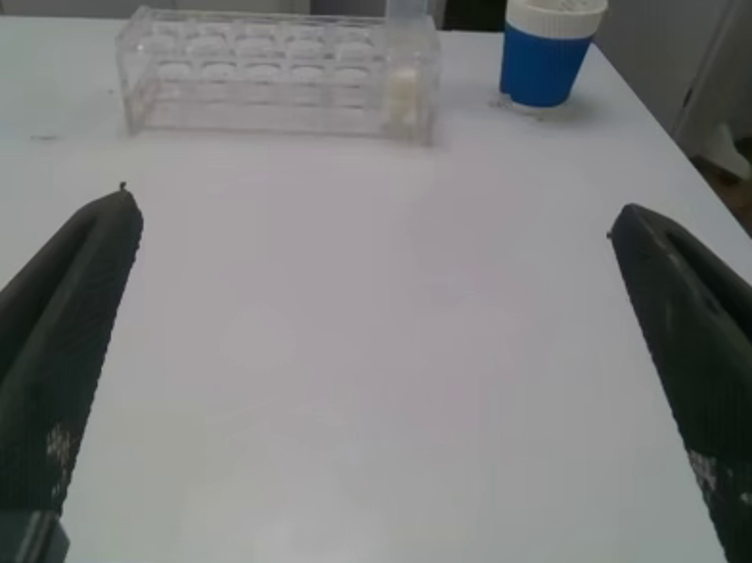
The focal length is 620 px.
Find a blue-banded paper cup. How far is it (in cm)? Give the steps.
Position in the image: (548, 31)
Edges: (503, 41), (585, 48)
Size in the image = √((585 − 503)² + (48 − 41)²) = 82 px
Real size ≈ 6.3 cm
Depth = focal length × real size / size in the image = 620 × 6.3 / 82 = 47.6 cm
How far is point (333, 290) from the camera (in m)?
0.354
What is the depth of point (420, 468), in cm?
27.1
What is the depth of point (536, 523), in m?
0.253
